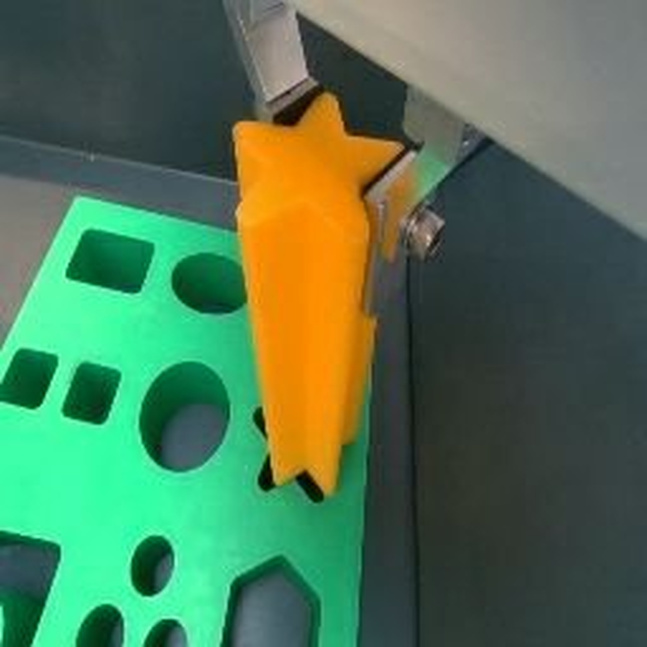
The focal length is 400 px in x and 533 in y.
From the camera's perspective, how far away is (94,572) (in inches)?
7.83

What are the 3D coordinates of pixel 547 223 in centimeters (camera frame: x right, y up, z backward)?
(16.3, 5.3, -27.7)

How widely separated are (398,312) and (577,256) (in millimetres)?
136

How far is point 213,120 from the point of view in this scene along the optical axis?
1.156ft

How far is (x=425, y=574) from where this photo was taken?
0.831 feet

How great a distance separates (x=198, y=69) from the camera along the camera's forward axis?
330 mm

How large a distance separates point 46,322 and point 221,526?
0.494 ft

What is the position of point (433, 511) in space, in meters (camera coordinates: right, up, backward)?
(0.079, -0.095, -0.264)

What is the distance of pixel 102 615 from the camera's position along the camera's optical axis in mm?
204

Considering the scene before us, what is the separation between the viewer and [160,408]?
260 mm

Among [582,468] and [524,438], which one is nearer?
[582,468]

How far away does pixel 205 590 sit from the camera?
0.202 metres

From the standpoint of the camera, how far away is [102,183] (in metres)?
0.365

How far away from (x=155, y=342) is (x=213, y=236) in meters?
0.074

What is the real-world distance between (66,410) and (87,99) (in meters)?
0.228

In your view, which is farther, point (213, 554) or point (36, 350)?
point (36, 350)

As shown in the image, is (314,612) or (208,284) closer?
(314,612)

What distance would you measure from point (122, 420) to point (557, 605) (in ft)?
0.816

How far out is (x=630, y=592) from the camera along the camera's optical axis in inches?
7.25

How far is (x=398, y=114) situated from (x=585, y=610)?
287 millimetres

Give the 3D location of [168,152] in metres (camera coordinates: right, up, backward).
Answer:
(-0.140, 0.121, -0.372)

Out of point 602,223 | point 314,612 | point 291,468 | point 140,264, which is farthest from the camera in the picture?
point 140,264

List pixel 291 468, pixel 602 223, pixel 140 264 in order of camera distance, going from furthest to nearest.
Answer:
pixel 140 264
pixel 602 223
pixel 291 468
